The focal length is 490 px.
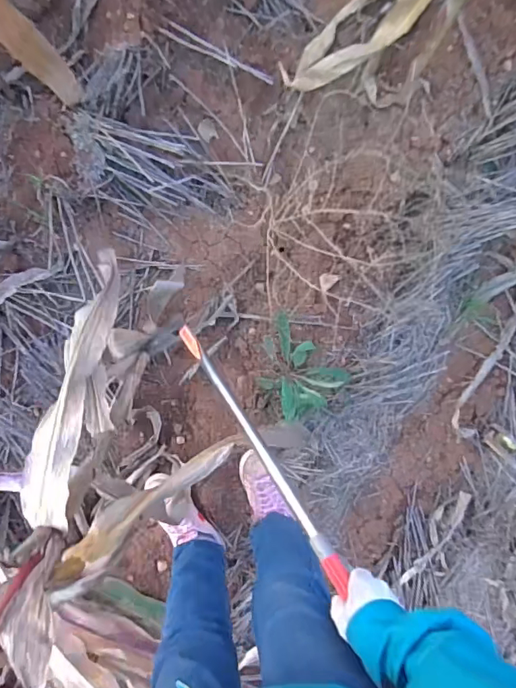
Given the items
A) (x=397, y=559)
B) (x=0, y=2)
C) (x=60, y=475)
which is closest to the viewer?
(x=60, y=475)

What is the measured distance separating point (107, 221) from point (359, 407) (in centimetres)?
74.8

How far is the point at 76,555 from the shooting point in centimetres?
69.4

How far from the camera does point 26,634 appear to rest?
56.6 centimetres

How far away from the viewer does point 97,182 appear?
1.094 meters

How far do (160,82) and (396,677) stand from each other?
3.919 ft

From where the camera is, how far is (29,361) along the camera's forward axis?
1.101 metres

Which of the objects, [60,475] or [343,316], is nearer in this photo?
[60,475]

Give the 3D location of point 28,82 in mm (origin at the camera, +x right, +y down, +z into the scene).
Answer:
(-510, -578, 1087)

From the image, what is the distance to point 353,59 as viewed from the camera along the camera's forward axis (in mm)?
1058

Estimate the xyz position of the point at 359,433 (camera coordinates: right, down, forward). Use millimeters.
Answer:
(246, 222, 1226)

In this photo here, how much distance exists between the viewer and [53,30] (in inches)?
44.82

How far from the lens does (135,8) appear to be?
1086 millimetres

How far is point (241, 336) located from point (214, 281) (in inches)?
5.64

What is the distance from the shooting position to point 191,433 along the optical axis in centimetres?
113.0

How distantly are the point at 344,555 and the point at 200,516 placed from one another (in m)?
0.406

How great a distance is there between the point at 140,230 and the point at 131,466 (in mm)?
561

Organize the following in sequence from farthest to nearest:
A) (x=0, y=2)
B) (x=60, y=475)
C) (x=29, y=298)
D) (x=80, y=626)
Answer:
(x=29, y=298), (x=80, y=626), (x=0, y=2), (x=60, y=475)

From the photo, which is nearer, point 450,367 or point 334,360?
point 334,360

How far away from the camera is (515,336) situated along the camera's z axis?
4.333 ft

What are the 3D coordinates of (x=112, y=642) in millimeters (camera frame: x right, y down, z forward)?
(-312, 639, 1011)

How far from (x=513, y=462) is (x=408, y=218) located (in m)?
0.662

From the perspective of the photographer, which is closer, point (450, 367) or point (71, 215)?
point (71, 215)
